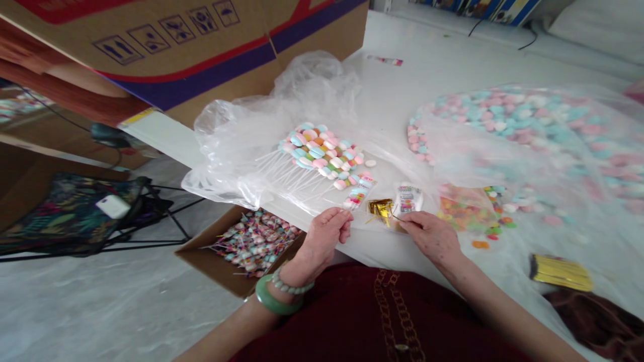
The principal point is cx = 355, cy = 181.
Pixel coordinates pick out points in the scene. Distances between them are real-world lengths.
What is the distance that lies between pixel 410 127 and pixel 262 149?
374mm

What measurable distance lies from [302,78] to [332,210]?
41.8 cm

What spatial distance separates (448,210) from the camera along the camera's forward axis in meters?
0.352

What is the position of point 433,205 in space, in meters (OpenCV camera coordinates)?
(0.172, 0.071, 0.355)

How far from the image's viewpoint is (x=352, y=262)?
0.323 metres

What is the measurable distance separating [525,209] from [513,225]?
64mm

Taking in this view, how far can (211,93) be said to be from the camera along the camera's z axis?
345 mm

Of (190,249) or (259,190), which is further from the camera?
(190,249)

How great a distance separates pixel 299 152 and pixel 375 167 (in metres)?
0.180

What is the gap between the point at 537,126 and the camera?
33.4 centimetres

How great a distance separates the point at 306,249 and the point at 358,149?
0.977 ft

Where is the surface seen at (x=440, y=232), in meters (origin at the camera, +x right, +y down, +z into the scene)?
(0.129, 0.104, 0.244)

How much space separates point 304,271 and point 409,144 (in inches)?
16.29

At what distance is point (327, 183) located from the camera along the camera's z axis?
0.373m

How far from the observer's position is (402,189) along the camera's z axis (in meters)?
0.371

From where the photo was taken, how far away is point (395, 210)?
352 millimetres

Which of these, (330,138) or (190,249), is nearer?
(330,138)

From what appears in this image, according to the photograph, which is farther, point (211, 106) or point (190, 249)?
point (190, 249)

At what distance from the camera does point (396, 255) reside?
1.047 feet

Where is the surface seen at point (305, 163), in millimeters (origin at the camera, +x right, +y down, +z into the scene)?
(-101, -48, 324)

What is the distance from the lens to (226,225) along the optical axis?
0.619 metres
